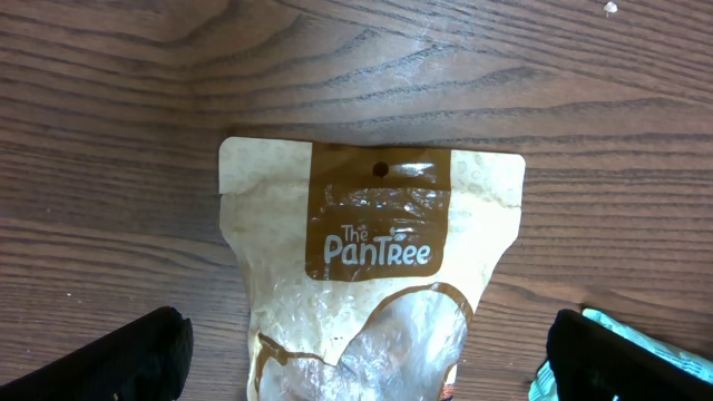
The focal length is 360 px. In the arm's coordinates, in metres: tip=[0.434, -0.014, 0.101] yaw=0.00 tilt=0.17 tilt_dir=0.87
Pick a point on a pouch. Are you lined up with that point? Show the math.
Pouch: at (373, 223)
Spot straight below the gripper: (337, 218)
Gap right in the picture: about 0.017 m
Gap up in the picture: about -0.003 m
Picture right, in the arm's axes = (cos(yaw), sin(yaw)) = (cos(0.00), sin(0.00)) = (1.000, 0.000)
Picture up, in the arm's axes = (-sin(yaw), cos(yaw)) = (0.000, 1.000)
Move = gap right * picture right + gap up * picture up = 0.017 * (1.000, 0.000) + (-0.003) * (0.000, 1.000) = (0.017, -0.003) m
Target = tip + move = (0.434, -0.014) + (0.017, -0.003) = (0.451, -0.017) m
Length of the move = sqrt(0.017^2 + (-0.003)^2) = 0.017 m
Lined up (within 0.02 m)? 0.017 < 0.02, so yes
